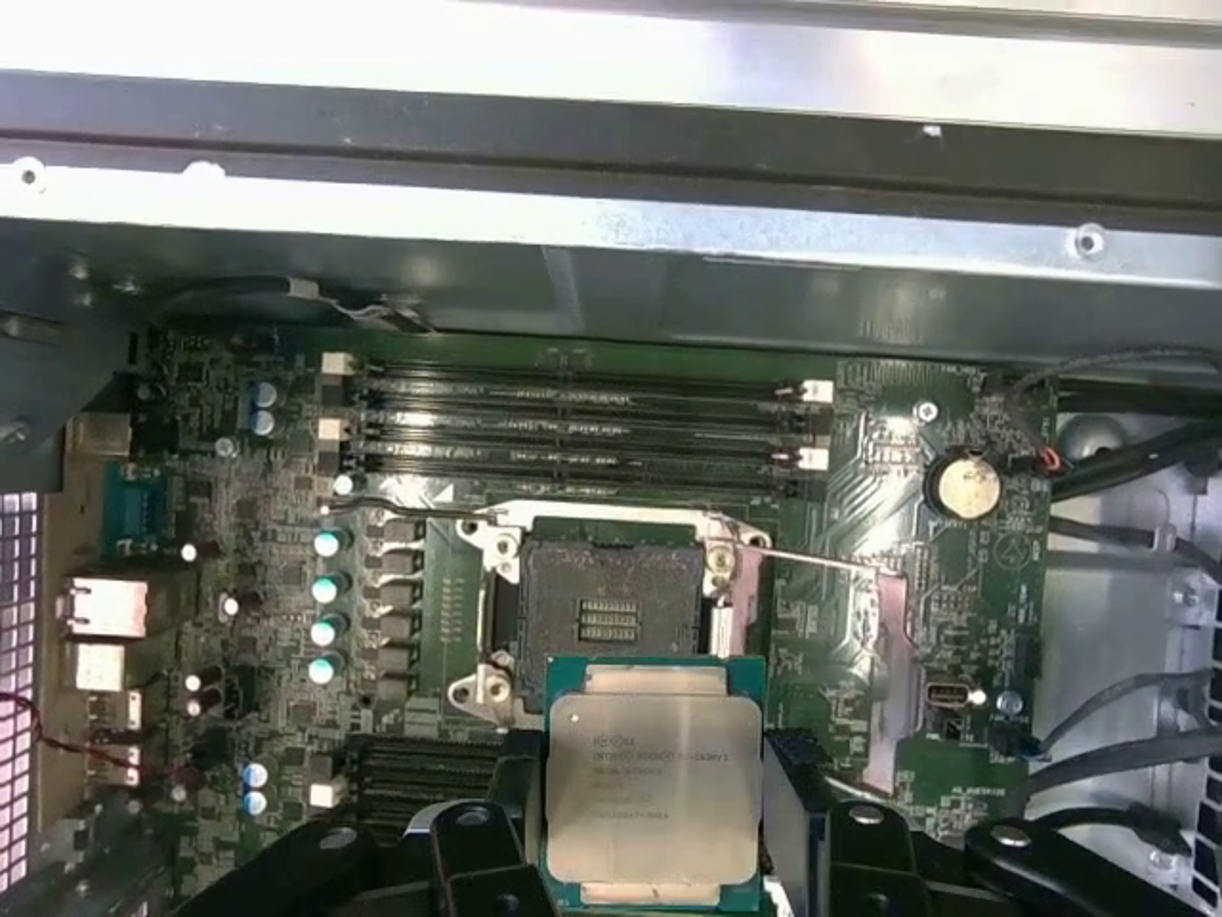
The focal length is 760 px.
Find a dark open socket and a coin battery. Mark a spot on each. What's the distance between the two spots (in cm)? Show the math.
Dark open socket: pixel (606, 608), depth ≈ 24.8 cm
Coin battery: pixel (961, 486), depth ≈ 24.4 cm
Offset across the image ≈ 12.2 cm
Depth offset = 24.8 − 24.4 = 0.4 cm
Straight-line distance = √(offset across the image² + depth offset²) = √(12.2² + 0.4²) = 12.2 cm
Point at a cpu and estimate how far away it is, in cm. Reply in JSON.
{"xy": [653, 776], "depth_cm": 15.2}
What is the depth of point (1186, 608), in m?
0.26
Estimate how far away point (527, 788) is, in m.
0.13
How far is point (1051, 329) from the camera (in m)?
0.19
